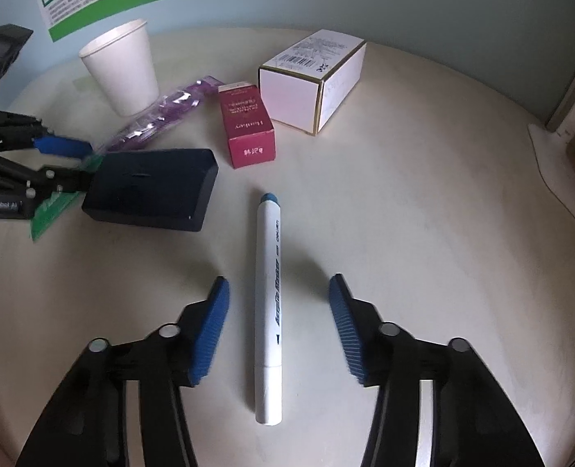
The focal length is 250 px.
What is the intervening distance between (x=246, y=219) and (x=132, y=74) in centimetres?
15.8

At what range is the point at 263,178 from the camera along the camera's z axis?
14.9cm

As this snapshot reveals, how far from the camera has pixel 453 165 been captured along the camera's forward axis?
0.522 feet

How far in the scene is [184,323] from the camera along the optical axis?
3.15 inches

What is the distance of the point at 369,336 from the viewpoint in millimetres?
75

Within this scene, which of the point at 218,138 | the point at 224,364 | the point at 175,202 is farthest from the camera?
the point at 218,138

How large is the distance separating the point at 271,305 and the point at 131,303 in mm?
78

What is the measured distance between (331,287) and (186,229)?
0.08 metres

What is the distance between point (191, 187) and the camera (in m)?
0.13

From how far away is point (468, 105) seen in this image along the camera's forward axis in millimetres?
203

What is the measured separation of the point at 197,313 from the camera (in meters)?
0.09

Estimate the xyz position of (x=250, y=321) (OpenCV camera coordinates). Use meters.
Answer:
(-0.018, 0.042, 0.114)

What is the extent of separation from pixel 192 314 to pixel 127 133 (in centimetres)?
16.9

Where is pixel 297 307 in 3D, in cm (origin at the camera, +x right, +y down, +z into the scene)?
(0.5, 3.6, 11.7)

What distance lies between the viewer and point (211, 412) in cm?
9.2

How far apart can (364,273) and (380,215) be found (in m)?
0.04

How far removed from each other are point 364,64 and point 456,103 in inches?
4.46

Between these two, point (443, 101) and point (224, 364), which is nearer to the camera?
point (224, 364)

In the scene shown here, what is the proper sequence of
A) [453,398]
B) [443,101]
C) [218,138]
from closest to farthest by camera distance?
[453,398] → [218,138] → [443,101]

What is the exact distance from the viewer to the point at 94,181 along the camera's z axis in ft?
0.43

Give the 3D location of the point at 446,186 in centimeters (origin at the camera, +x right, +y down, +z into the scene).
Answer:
(11.3, -3.2, 15.0)

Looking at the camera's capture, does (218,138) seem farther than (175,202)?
Yes

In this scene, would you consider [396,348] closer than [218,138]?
Yes
